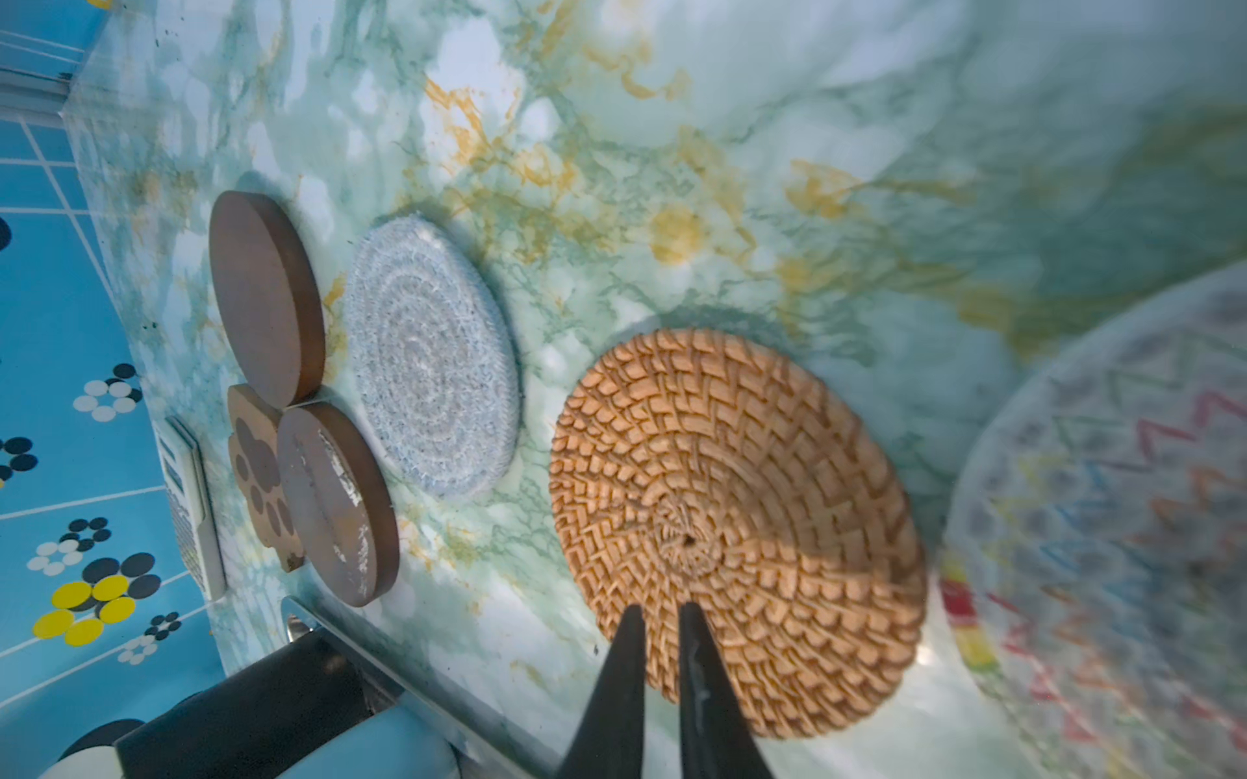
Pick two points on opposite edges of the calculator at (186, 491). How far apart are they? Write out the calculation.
Real span ≈ 18.0 cm
Edge pixels: (171, 416), (210, 601)
Span in the image = √((210 - 171)² + (601 - 416)²) = 189 px
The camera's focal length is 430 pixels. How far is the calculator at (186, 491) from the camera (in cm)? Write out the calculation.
Distance from the camera = focal length × real span / span in the image = 430 × 18.0 / 189 = 41.0 cm
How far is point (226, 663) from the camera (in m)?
0.539
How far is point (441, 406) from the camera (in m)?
0.167
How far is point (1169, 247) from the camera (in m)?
0.066
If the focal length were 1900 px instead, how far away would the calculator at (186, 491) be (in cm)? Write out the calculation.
Distance from the camera = focal length × real span / span in the image = 1900 × 18.0 / 189 = 181.0 cm
